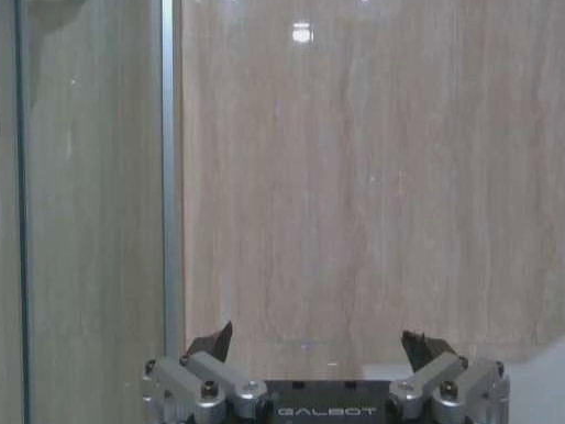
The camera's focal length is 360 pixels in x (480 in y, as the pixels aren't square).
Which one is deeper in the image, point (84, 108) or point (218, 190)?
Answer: Point (218, 190)
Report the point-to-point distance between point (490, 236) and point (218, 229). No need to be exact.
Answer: Approx. 57 cm
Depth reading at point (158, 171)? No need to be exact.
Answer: Approx. 73 cm
